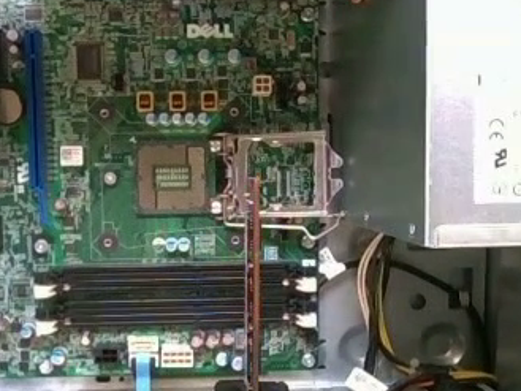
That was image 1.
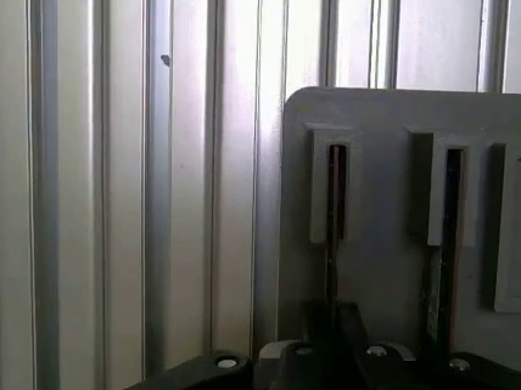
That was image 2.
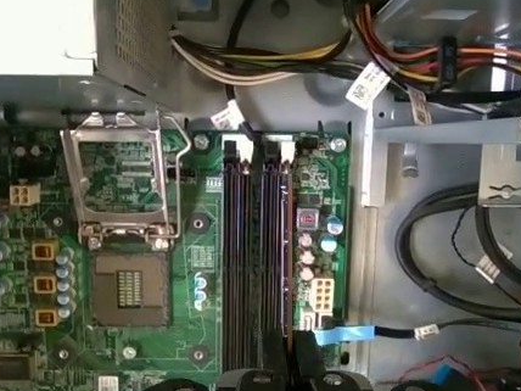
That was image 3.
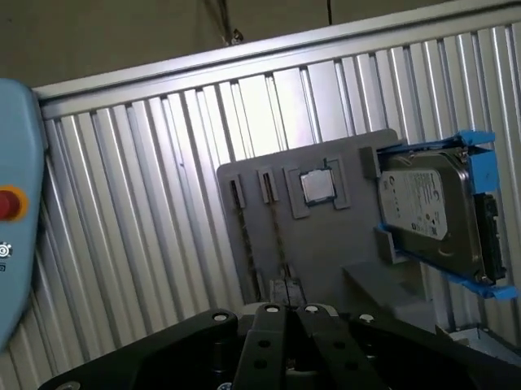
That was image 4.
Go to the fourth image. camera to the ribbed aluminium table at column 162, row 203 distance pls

14.4 inches

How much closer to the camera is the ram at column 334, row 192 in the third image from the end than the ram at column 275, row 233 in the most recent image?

8.6 inches

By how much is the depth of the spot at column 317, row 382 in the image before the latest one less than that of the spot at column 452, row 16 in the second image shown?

1.8 inches

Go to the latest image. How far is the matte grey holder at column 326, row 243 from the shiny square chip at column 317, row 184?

2.8 inches

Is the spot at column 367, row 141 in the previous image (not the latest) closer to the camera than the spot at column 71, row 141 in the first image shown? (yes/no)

yes

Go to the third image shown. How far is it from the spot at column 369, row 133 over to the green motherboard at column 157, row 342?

6.5 inches

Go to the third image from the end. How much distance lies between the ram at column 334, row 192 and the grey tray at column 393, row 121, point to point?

1.5 inches

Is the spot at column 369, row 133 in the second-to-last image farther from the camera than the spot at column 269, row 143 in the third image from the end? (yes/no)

yes

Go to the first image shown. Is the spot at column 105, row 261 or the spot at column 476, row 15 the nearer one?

the spot at column 476, row 15

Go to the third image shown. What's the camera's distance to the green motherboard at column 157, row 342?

10.5 inches

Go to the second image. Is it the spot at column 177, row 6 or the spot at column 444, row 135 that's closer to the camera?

the spot at column 444, row 135

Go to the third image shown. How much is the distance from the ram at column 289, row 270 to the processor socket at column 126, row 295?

3.6 inches

